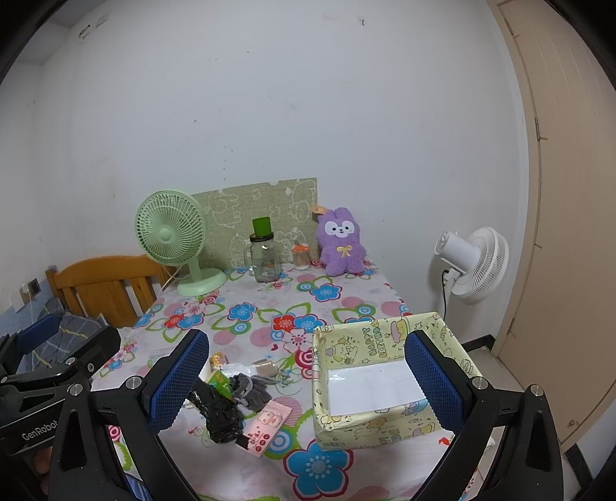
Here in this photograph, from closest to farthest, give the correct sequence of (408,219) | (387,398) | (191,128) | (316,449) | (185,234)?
(316,449)
(387,398)
(185,234)
(191,128)
(408,219)

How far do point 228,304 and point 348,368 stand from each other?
0.375 m

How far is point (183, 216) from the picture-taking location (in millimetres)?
534

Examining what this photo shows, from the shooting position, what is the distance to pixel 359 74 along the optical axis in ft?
1.951

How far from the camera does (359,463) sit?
0.683ft

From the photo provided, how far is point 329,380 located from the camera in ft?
1.091

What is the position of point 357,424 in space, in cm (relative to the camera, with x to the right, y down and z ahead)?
(5.0, 15.6, 19.0)

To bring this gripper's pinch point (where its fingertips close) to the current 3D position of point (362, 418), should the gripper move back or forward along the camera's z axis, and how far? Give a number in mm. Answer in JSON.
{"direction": "forward", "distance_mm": 59}

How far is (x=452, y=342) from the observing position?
0.857 ft

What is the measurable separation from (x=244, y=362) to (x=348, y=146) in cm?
68.4

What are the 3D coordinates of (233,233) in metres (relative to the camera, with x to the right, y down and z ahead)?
(-0.250, -0.106, 0.783)

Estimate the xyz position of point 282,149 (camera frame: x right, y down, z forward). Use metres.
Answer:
(-0.076, -0.364, 0.689)

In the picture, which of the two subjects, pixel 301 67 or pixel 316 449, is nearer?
pixel 316 449

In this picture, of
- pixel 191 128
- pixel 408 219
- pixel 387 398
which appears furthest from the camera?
pixel 408 219

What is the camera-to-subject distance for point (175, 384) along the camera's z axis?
0.070 m

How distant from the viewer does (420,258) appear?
85.9 centimetres

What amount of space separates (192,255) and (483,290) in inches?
34.71

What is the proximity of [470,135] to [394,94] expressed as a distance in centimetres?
36.1

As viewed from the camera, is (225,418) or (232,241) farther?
(232,241)

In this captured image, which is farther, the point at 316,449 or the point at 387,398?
the point at 387,398

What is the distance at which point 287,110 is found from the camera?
0.640 meters

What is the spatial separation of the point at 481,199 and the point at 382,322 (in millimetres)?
854

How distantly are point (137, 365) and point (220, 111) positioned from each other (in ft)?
2.485

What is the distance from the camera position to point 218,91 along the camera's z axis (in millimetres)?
589

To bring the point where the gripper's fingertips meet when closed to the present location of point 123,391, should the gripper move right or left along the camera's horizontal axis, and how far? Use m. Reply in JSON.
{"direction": "left", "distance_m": 0.063}

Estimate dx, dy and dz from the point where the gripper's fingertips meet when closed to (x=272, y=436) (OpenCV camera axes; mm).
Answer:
(-45, 189, 120)

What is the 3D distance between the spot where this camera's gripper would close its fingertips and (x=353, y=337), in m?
0.222
